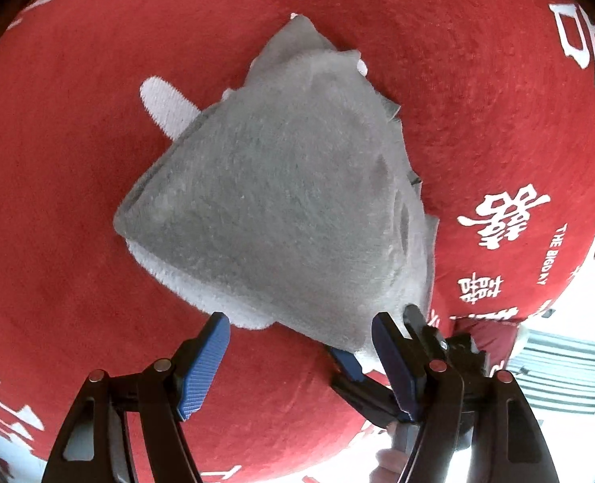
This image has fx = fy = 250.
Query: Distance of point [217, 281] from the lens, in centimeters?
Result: 12.5 cm
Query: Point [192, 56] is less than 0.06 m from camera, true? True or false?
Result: false
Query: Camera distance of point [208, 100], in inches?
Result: 5.0 in
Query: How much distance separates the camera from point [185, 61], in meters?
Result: 0.114 m
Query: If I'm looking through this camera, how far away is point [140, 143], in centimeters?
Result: 10.2 cm
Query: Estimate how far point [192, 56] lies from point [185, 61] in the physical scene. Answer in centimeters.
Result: 0.8 cm
